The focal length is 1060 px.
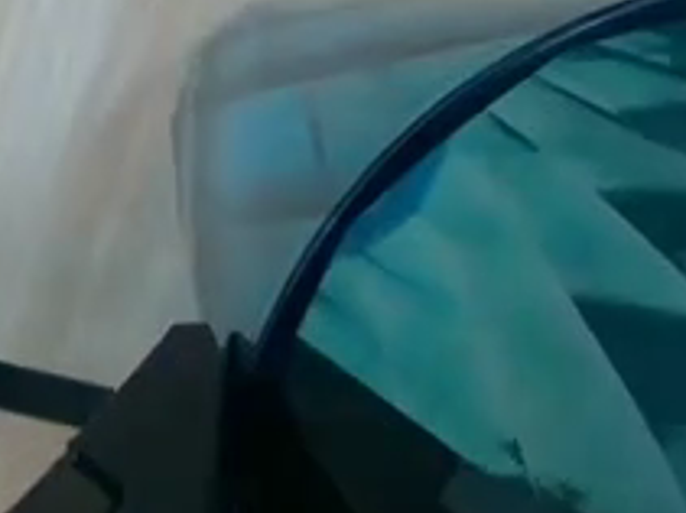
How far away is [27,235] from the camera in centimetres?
26.2

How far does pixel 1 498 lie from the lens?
1.331ft

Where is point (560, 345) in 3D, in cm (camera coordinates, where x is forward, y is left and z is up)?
(14.9, -2.8, -1.2)

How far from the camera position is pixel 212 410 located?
0.277 feet

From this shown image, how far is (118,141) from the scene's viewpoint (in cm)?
27.0

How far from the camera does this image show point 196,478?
0.072m

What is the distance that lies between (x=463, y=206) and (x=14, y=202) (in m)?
0.152

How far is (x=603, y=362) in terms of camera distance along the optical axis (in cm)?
14.9

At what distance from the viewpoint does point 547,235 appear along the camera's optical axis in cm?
14.8

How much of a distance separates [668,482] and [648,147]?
0.141ft

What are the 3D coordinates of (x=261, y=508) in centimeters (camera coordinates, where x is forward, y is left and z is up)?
(9.1, 0.7, -2.1)

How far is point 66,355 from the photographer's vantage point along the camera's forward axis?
0.267 metres

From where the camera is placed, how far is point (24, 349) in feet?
0.861

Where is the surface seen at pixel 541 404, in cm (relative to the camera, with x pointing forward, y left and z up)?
(14.7, -2.5, -1.9)

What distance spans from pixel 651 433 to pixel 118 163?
16.3 centimetres

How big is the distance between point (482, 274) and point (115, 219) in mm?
147
